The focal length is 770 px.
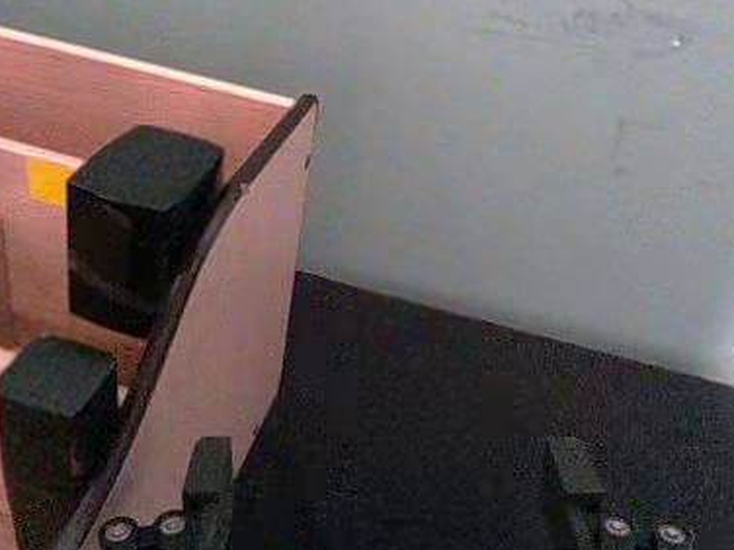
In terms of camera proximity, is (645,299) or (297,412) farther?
(645,299)

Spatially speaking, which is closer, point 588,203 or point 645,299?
point 588,203

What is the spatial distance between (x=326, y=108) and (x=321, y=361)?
0.394 ft

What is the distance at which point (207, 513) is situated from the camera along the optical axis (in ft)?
0.479

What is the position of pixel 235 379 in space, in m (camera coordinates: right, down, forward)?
(-0.043, 0.034, 0.253)

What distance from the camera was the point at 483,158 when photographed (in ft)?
1.199

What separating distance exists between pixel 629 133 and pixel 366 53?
0.125m

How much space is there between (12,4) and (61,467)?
291 mm

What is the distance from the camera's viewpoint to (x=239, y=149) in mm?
265

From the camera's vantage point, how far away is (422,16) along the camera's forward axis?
33.1cm

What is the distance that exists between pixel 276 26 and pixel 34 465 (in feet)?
0.791

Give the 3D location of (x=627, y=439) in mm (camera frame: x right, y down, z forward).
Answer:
(115, 73, 348)

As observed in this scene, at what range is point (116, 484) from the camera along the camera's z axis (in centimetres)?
16.8

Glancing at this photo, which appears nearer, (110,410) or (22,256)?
(110,410)

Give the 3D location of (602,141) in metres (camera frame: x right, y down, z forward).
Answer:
(0.108, -0.061, 0.350)

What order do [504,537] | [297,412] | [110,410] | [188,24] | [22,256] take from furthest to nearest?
[188,24] > [297,412] > [504,537] > [22,256] > [110,410]

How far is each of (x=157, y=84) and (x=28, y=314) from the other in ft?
0.294

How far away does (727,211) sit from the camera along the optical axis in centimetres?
35.8

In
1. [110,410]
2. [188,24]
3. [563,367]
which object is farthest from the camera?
[563,367]

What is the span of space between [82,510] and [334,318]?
0.225 metres

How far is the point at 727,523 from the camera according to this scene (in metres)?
0.323

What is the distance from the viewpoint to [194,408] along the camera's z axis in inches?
8.35

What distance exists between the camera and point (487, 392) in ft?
1.168
